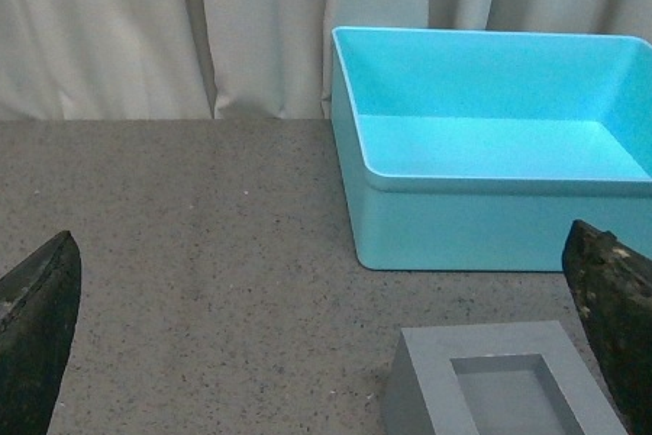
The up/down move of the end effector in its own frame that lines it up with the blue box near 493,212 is 0.178 m down.
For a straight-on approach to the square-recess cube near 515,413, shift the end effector 0.117 m to the right and 0.195 m down.
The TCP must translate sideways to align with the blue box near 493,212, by 0.153 m to the right.
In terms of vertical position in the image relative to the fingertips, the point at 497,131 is further up.
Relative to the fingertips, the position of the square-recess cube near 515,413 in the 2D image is lower.
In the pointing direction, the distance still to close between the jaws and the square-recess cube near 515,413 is 0.100 m.
